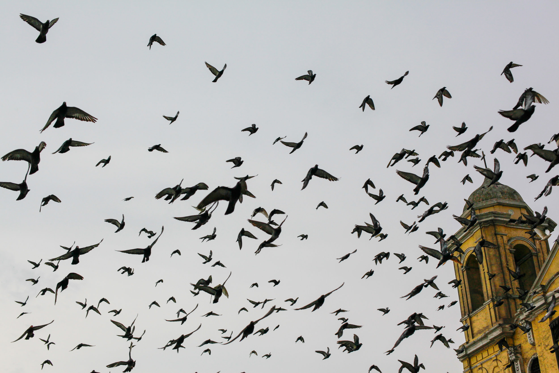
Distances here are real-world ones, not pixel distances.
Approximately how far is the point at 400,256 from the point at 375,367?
3834 mm

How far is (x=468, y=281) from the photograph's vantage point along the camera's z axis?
30.8 meters

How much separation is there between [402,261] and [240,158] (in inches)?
264

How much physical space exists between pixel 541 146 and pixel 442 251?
13.2ft

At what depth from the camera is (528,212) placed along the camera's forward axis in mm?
30547

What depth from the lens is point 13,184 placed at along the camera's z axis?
499 inches

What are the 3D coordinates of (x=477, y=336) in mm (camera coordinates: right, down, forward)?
(10797, 8151, 29000)

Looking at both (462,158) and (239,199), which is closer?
(239,199)

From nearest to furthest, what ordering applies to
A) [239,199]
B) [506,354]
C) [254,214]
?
[239,199]
[254,214]
[506,354]

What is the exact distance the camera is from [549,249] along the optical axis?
3006 centimetres

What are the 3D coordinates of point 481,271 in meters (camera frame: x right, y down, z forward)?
(11.49, 4.82, 30.34)

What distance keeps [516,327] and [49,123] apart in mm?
24239

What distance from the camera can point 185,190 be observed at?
541 inches

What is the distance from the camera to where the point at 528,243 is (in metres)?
30.0

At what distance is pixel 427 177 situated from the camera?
14266 millimetres

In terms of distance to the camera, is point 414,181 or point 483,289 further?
point 483,289

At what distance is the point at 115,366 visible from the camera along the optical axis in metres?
15.7

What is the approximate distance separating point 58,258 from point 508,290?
16.0 meters

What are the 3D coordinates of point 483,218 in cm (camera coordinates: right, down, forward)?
(1147, 177, 2997)

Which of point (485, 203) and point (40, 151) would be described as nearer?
point (40, 151)

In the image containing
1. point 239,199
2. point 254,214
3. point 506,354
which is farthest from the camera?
point 506,354

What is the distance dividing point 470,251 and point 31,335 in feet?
80.2

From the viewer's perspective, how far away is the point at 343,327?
52.9 feet
